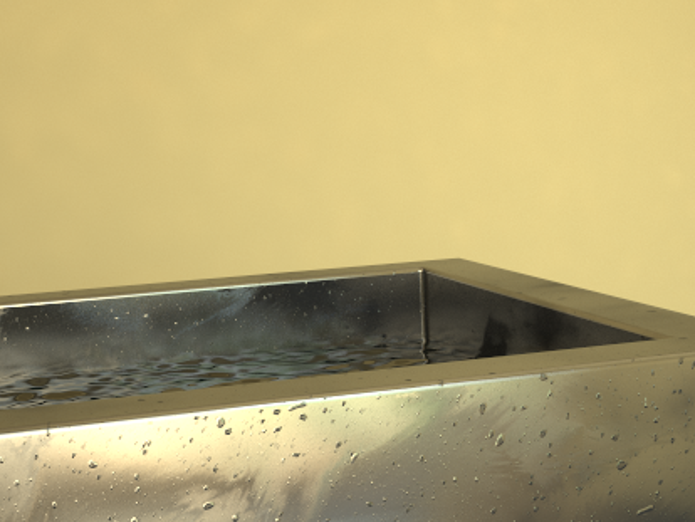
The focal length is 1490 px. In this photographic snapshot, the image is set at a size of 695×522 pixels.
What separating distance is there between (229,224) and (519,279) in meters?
2.66

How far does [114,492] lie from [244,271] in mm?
3446

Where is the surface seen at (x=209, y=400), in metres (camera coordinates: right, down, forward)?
(-0.12, 0.13, 1.36)

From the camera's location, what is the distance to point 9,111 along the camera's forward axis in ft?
14.9

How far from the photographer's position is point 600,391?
56.1 inches

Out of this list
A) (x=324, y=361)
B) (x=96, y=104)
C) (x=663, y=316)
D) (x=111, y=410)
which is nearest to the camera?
(x=111, y=410)

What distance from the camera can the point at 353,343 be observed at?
2.37 meters

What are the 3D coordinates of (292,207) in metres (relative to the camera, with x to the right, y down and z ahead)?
(-0.17, -0.17, 4.78)

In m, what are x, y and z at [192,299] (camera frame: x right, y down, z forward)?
(-0.23, 0.06, 2.30)

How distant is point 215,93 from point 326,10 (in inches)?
17.4

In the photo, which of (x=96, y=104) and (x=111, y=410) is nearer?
(x=111, y=410)

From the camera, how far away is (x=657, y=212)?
510cm

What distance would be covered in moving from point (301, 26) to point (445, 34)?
1.57 feet

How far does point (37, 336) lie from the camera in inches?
88.6

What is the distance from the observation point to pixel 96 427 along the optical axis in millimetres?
1307

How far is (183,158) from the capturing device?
15.4 feet

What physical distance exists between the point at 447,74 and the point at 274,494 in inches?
143

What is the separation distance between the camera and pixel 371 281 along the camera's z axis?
2372mm

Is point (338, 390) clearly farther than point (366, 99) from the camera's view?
No

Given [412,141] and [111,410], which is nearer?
[111,410]

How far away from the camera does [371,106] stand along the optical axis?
4.81 metres

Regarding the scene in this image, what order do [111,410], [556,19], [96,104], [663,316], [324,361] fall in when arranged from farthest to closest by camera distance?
1. [556,19]
2. [96,104]
3. [324,361]
4. [663,316]
5. [111,410]

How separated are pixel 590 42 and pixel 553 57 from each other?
144mm
